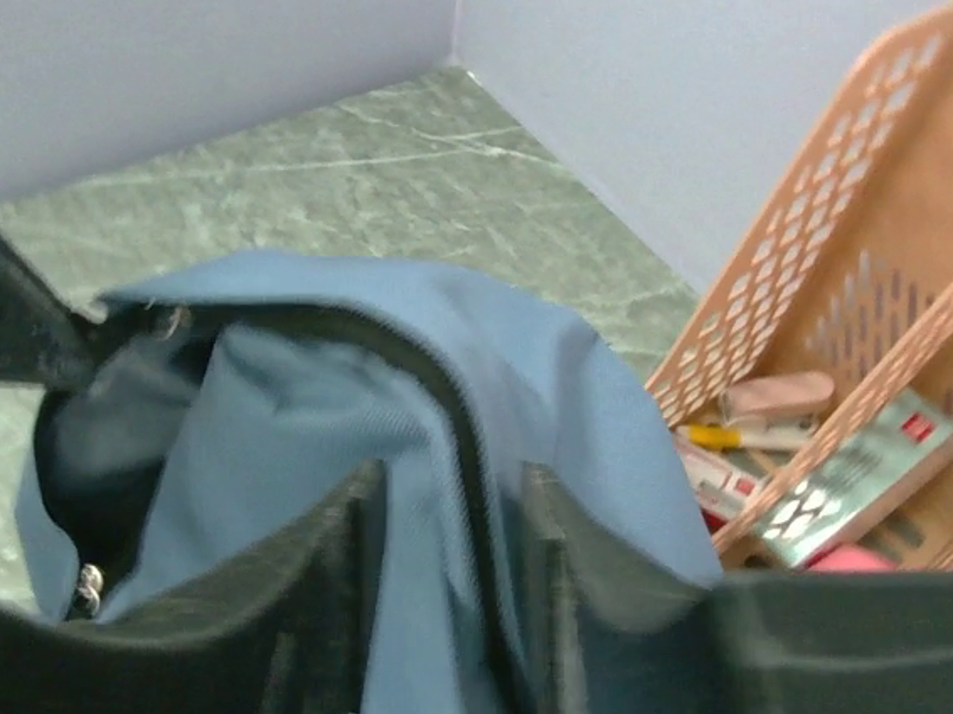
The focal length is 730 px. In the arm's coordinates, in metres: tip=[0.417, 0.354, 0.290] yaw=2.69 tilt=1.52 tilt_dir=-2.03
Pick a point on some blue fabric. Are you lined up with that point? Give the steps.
Blue fabric: pixel (303, 408)
Going straight down, the gripper lands at: (452, 500)
Offset right in the image ~ -0.040 m
Offset up in the image ~ 0.038 m
Image right, in the arm's axes = (cos(yaw), sin(yaw)) = (cos(2.69), sin(2.69)) = (-0.900, 0.436)
Image up, in the arm's axes = (-sin(yaw), cos(yaw)) = (-0.436, -0.900)
Move = offset right * image right + offset up * image up = -0.040 * (-0.900, 0.436) + 0.038 * (-0.436, -0.900) = (0.019, -0.052) m
New position = tip + move = (0.417, 0.354) + (0.019, -0.052) = (0.436, 0.302) m
Distance to move = sqrt(0.019**2 + (-0.052)**2) = 0.055 m
Lined up (within 0.02 m)? 0.055 >= 0.02, so no
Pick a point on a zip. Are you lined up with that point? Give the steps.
Zip: pixel (314, 322)
Going straight down, the gripper lands at: (452, 500)
Offset right in the image ~ -0.038 m
Offset up in the image ~ 0.053 m
Image right, in the arm's axes = (cos(yaw), sin(yaw)) = (cos(2.69), sin(2.69)) = (-0.900, 0.436)
Image up, in the arm's axes = (-sin(yaw), cos(yaw)) = (-0.436, -0.900)
Move = offset right * image right + offset up * image up = -0.038 * (-0.900, 0.436) + 0.053 * (-0.436, -0.900) = (0.011, -0.064) m
New position = tip + move = (0.417, 0.354) + (0.011, -0.064) = (0.428, 0.290) m
Distance to move = sqrt(0.011**2 + (-0.064)**2) = 0.065 m
Lined up (within 0.02 m)? 0.065 >= 0.02, so no
